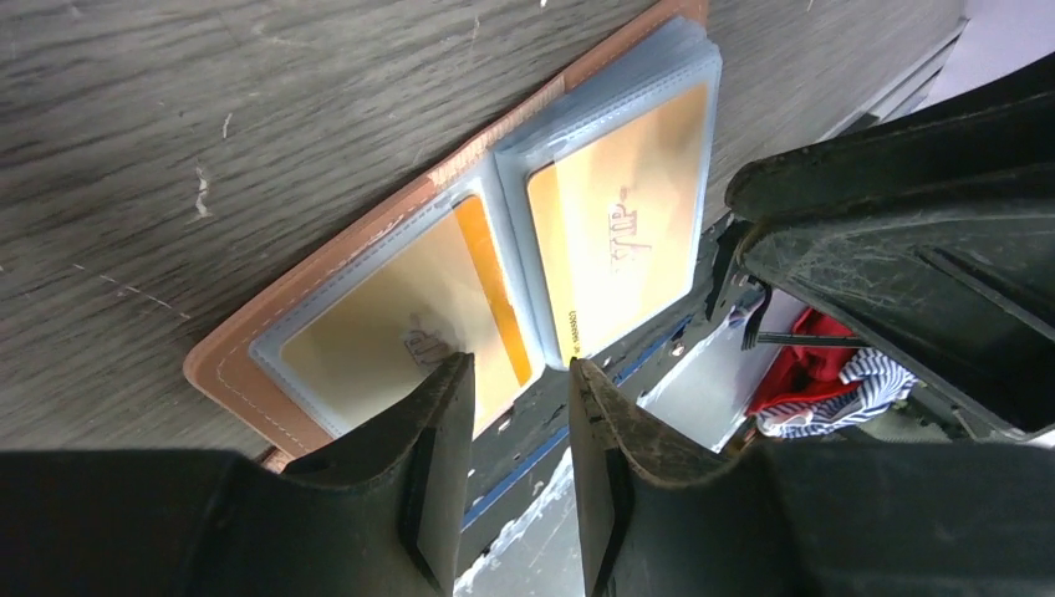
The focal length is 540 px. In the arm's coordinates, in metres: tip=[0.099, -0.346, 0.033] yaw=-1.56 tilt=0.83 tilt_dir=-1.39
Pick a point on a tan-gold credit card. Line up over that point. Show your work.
Tan-gold credit card: pixel (427, 310)
Spot straight below the gripper: (489, 346)
Gap right in the image ≈ -0.018 m
Gap up in the image ≈ 0.025 m
Image right, in the arm's axes = (cos(yaw), sin(yaw)) = (cos(-1.56), sin(-1.56)) = (0.011, -1.000)
Image up, in the arm's axes = (-sin(yaw), cos(yaw)) = (1.000, 0.011)
Move = gap right × image right + gap up × image up = -0.018 × (0.011, -1.000) + 0.025 × (1.000, 0.011) = (0.025, 0.018) m
New position = tip + move = (0.099, -0.346) + (0.025, 0.018) = (0.124, -0.328) m
Distance to move = √(0.025² + 0.018²) = 0.031 m
Lined up to begin with (within 0.02 m)? 0.031 ≥ 0.02, so no
